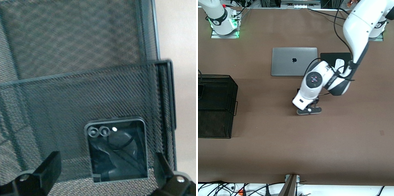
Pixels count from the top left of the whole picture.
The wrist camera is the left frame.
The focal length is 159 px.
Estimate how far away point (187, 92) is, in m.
0.326
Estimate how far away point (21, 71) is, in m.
0.300
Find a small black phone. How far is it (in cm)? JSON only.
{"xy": [117, 150], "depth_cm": 19.2}
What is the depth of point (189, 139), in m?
0.352
